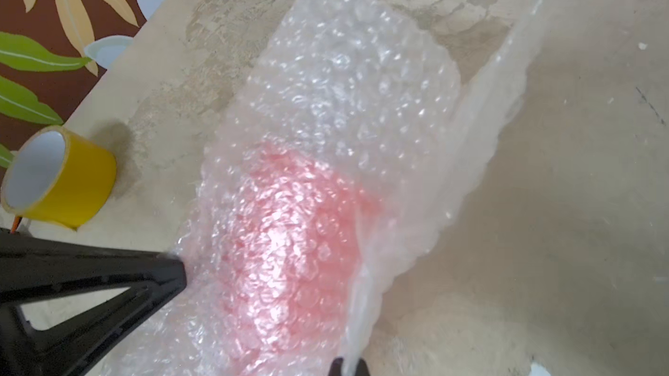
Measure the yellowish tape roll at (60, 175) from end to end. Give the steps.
True span ≈ 10.2 cm
Opposite edges: (14, 158), (103, 204)
Apparent span = √((103 - 14)² + (204 - 158)²) = 100 px
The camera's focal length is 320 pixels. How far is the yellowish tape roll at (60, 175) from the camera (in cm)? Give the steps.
Distance from the camera = focal length · true span / apparent span = 320 · 10.2 / 100 = 32.6 cm
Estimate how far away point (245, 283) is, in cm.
14.8
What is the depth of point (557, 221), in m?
0.203
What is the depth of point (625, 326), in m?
0.175
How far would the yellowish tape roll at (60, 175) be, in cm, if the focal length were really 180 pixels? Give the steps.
Distance from the camera = focal length · true span / apparent span = 180 · 10.2 / 100 = 18.4 cm
